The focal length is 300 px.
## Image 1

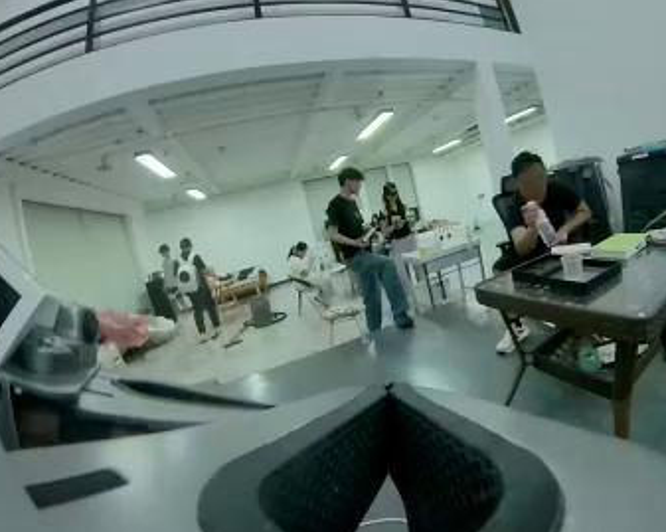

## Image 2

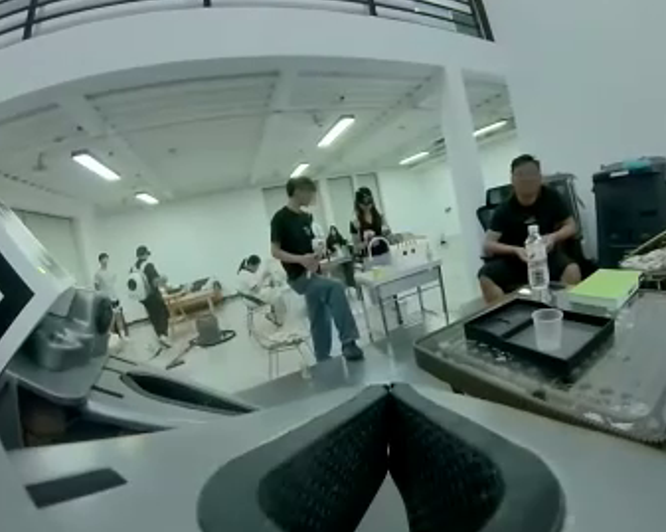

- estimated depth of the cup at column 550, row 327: 0.5 metres
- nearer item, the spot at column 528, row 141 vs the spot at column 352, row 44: the spot at column 352, row 44
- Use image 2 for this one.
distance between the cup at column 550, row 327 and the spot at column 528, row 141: 3.1 metres
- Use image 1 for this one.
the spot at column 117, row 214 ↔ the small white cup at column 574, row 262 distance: 7.4 metres
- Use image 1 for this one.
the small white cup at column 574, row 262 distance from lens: 0.7 metres
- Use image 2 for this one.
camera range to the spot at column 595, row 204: 1.6 metres
